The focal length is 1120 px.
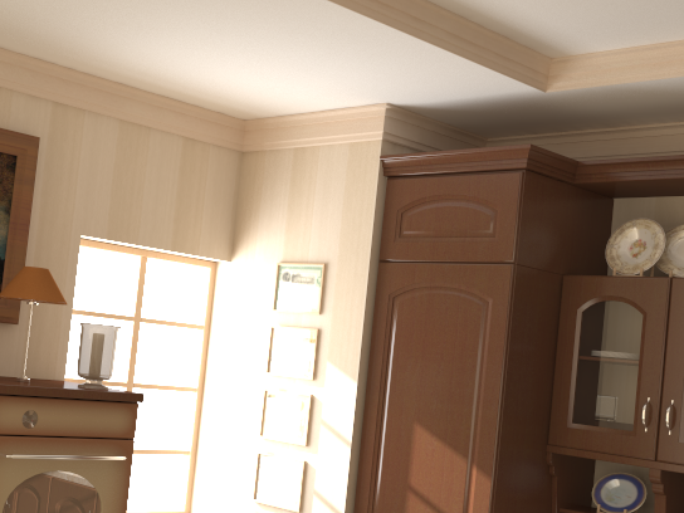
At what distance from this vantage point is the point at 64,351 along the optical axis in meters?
4.11

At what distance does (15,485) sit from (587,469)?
6.70ft

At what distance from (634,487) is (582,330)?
57cm

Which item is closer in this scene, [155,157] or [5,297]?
[5,297]

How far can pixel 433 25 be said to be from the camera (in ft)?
11.1

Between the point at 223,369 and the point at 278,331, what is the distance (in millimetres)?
362

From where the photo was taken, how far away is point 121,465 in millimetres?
3717

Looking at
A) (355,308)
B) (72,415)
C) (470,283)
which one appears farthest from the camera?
(355,308)

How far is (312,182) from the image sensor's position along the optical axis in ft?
14.6

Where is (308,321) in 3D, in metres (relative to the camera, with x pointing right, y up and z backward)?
(-0.13, -0.25, -4.36)

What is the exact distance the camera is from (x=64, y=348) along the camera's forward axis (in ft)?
13.5

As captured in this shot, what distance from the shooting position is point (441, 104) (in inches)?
163

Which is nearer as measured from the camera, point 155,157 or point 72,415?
point 72,415

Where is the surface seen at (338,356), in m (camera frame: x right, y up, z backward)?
(-0.01, -0.38, -4.23)

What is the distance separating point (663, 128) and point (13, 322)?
244 cm

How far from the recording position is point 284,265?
4.49 m

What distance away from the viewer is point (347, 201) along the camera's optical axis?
4.31 meters

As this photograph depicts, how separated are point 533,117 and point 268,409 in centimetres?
152

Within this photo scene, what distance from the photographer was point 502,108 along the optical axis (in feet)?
13.5

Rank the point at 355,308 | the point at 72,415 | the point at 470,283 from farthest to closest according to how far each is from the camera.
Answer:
the point at 355,308, the point at 470,283, the point at 72,415

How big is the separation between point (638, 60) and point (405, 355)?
1278mm

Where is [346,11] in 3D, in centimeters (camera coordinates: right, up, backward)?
(1, 68, -315)
